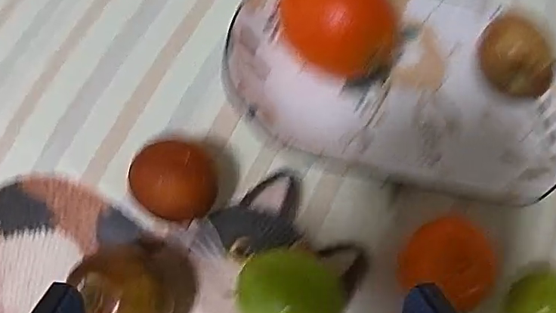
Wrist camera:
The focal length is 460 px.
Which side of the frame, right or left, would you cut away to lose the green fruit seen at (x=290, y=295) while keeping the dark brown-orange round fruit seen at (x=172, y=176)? right
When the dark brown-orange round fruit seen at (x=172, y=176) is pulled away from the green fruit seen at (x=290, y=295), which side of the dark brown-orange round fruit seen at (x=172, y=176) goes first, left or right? left
